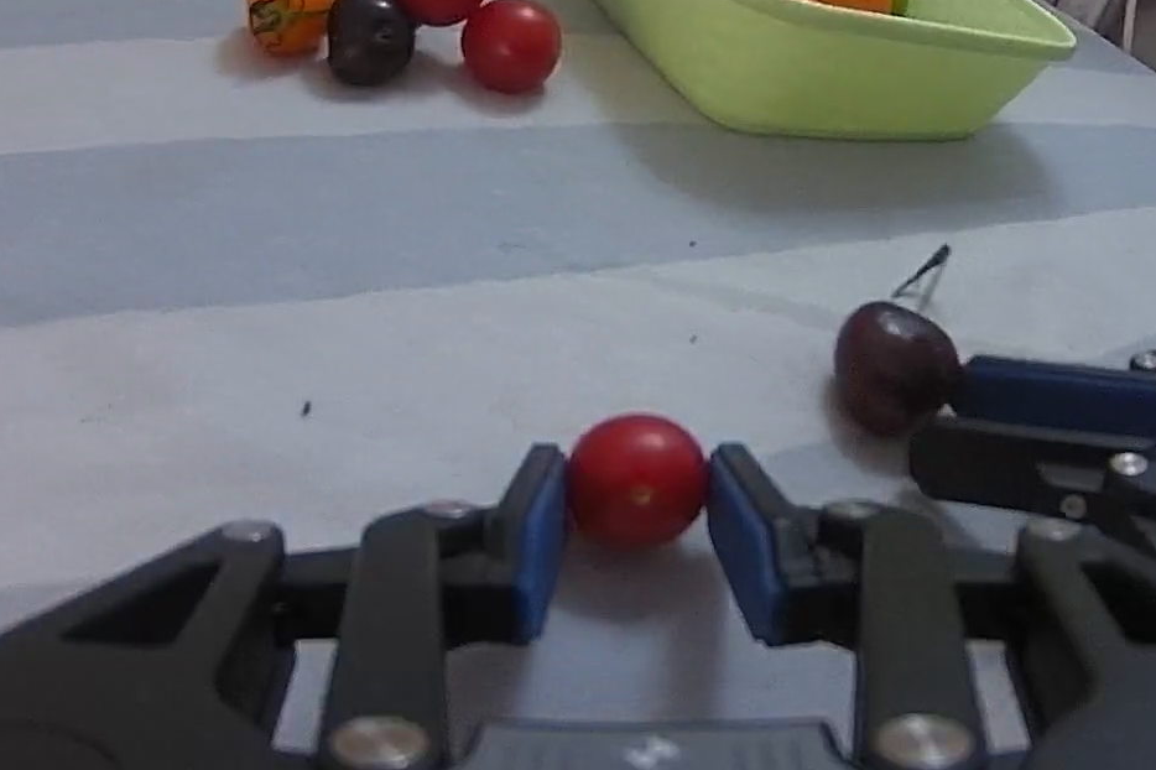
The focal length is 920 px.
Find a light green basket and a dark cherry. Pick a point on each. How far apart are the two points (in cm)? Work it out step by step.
Light green basket: pixel (827, 72), depth ≈ 27.4 cm
Dark cherry: pixel (891, 367), depth ≈ 19.4 cm
Offset across the image ≈ 7.9 cm
Depth offset = 27.4 - 19.4 = 8.0 cm
Total distance = √(offset across the image² + depth offset²) = √(7.9² + 8.0²) = 11.2 cm
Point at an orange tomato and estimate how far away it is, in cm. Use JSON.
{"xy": [291, 1], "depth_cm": 24.2}
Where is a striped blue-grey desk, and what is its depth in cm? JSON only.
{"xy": [10, 296], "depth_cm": 15.7}
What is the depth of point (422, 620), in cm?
7.5
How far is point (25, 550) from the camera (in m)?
0.12
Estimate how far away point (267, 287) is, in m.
0.18
